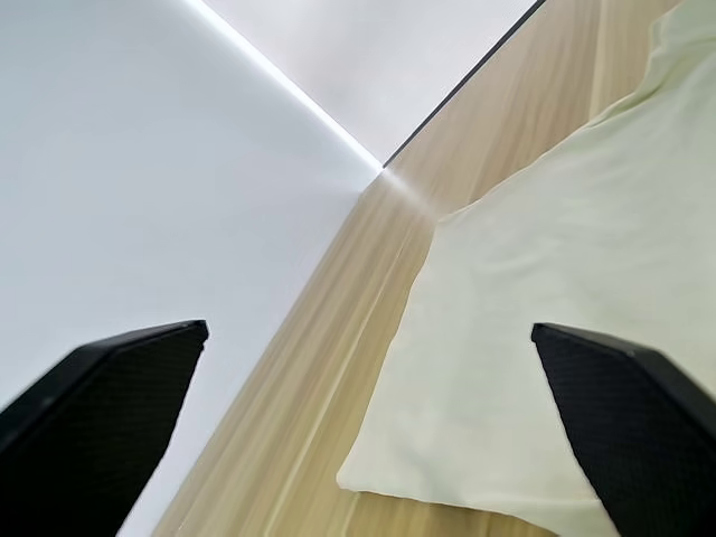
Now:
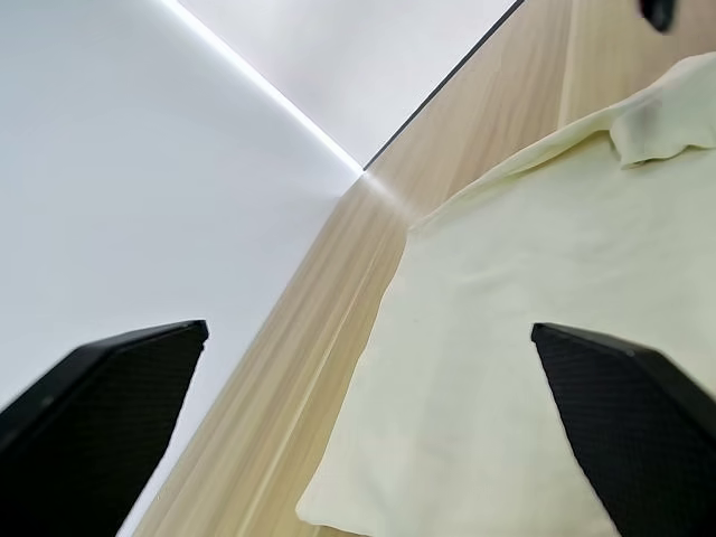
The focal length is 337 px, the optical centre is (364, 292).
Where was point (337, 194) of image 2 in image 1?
[357, 190]
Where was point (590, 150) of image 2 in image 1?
[620, 137]
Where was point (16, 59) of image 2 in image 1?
[55, 60]
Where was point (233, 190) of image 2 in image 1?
[258, 187]
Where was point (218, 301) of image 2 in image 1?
[244, 293]
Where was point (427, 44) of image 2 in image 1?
[450, 41]
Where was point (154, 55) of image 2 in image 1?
[185, 56]
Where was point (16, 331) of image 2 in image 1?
[57, 318]
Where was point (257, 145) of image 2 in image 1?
[281, 143]
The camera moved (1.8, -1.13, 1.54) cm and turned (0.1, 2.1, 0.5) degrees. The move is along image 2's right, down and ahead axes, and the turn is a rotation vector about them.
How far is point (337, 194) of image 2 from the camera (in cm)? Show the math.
Same point in image 1: (357, 190)
Lens distortion: small
Without the rotation = (357, 190) rotated by (-0.1, -2.1, -0.5) degrees = (344, 191)
Parallax in x = 344 - 337 = 7 px, too small to triangulate
Depth by eye ≈ 89.7 cm
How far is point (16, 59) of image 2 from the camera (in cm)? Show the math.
Same point in image 1: (55, 60)
Lens distortion: too large to triangulate
Depth by eye ≈ 55.3 cm
